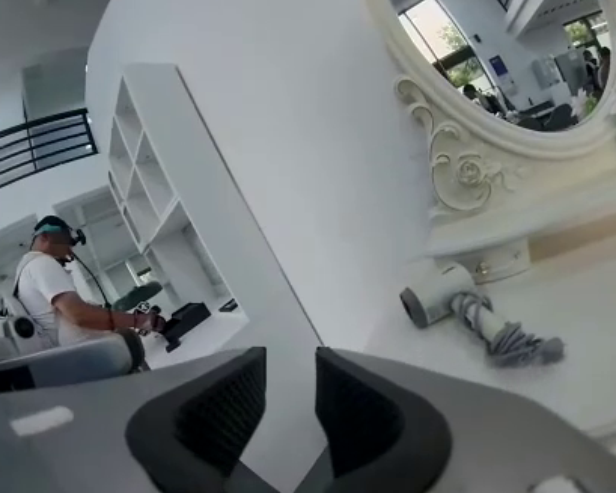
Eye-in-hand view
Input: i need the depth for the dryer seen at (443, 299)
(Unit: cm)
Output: About 33.5 centimeters.
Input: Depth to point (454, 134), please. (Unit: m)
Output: It's 0.379 meters away.
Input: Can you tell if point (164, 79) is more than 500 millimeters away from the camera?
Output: yes
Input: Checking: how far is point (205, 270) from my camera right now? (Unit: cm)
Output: The depth is 132.8 centimeters.
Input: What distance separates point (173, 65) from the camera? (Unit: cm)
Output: It's about 73.9 centimeters away.
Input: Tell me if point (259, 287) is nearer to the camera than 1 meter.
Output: yes
